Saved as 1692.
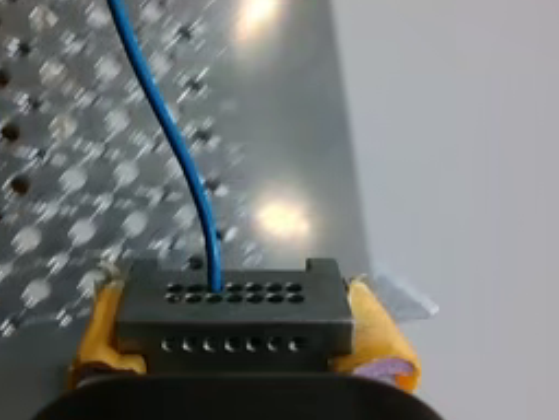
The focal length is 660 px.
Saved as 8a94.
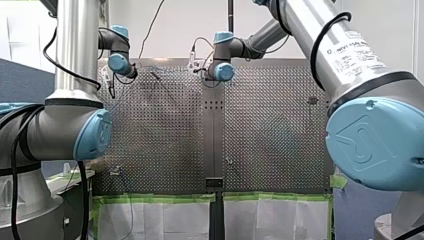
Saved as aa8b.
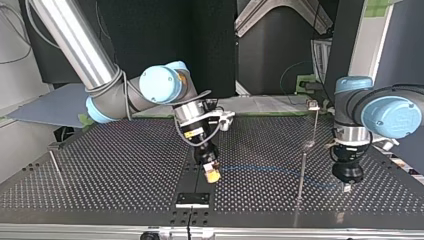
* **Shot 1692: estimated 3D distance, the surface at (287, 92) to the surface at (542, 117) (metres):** 0.127
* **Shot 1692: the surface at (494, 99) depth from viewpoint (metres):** 0.305
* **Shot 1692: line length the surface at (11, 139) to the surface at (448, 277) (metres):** 0.195
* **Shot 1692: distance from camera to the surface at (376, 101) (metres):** 0.286
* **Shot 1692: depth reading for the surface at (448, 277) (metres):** 0.303
